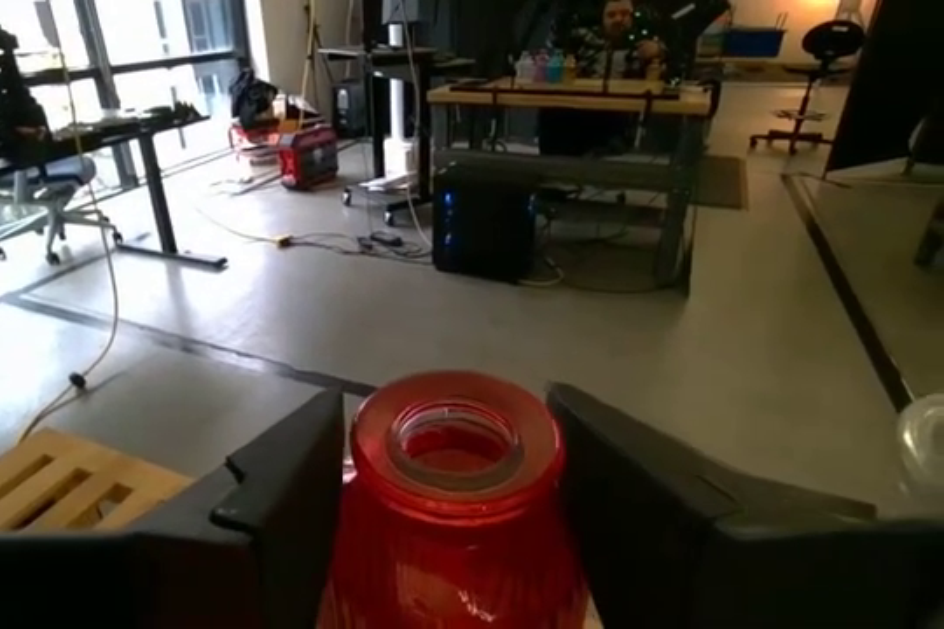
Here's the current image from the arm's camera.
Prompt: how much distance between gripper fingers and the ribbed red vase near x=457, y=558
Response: 1.2 in

